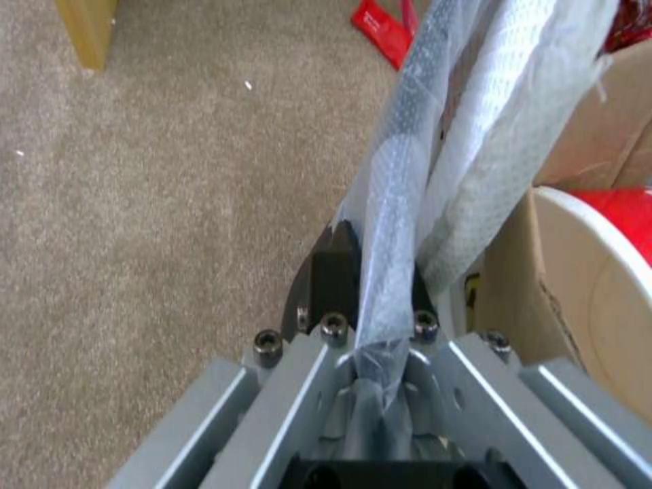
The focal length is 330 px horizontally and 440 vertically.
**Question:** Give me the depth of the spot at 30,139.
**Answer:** 38.0 centimetres

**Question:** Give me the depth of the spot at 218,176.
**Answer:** 41.0 centimetres

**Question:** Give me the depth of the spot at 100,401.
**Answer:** 30.9 centimetres

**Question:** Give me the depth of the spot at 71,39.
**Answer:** 39.8 centimetres

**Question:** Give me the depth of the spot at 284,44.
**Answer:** 50.7 centimetres

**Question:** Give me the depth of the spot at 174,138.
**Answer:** 41.6 centimetres

